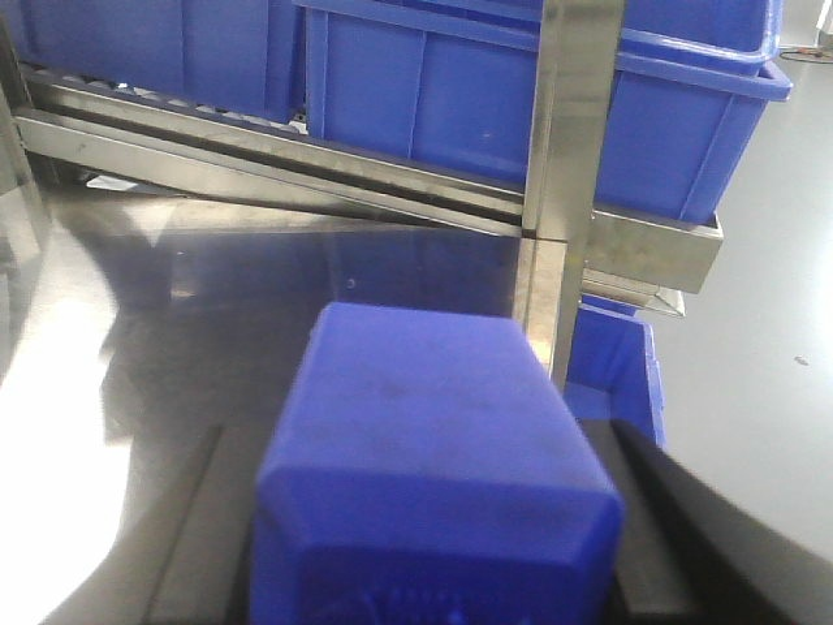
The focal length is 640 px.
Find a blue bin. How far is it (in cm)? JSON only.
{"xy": [435, 488], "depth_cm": 7.3}
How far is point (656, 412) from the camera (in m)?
0.995
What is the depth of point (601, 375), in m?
1.212
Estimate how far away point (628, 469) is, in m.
0.100
